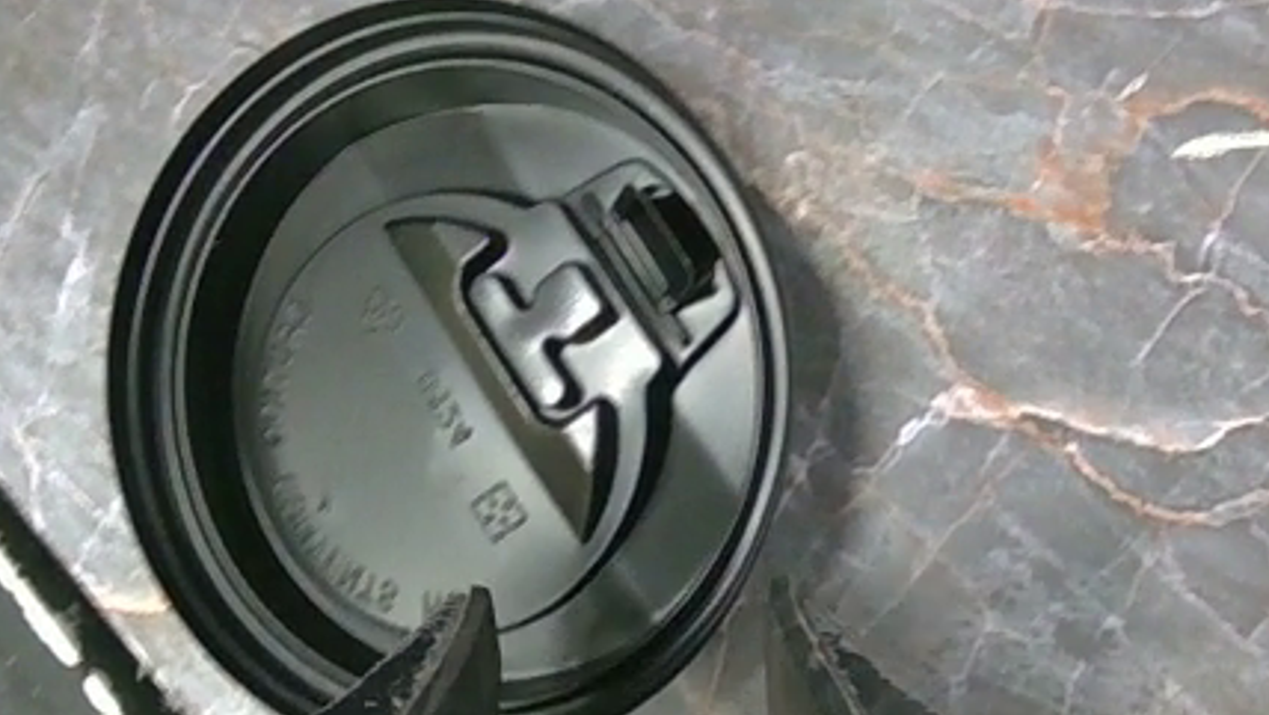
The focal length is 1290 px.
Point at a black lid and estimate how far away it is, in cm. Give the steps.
Location: (452, 351)
Edges: (120, 309), (785, 431)
Apparent size = sqrt((785 - 120)**2 + (431 - 309)**2) = 676 px
Actual size ~ 8.9 cm
Distance = focal length * actual size / apparent size = 1290 * 8.9 / 676 = 17.0 cm
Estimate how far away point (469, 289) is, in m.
0.168
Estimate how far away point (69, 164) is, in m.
0.190
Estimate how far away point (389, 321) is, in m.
0.174
